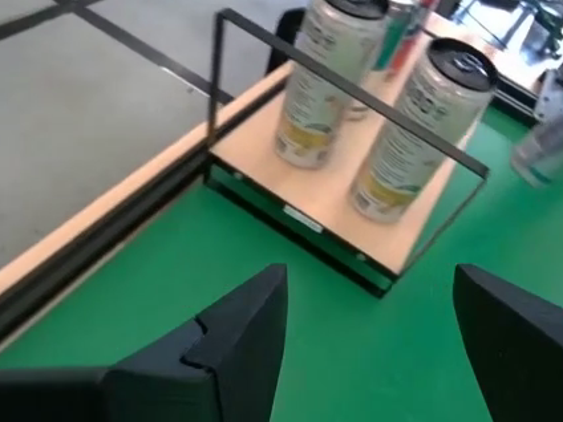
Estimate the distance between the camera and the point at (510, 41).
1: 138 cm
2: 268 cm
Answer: 2: 268 cm
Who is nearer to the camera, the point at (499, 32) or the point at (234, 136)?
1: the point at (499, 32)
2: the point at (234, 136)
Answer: 2: the point at (234, 136)
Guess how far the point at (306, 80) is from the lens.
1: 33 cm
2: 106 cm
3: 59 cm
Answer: 1: 33 cm
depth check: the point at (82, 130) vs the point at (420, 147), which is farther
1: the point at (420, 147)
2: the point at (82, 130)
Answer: 2: the point at (82, 130)
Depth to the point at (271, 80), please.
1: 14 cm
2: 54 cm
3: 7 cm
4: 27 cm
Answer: 2: 54 cm
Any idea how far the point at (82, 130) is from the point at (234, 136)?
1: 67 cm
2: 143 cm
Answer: 2: 143 cm
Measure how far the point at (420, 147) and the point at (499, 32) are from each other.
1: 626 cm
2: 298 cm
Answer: 2: 298 cm
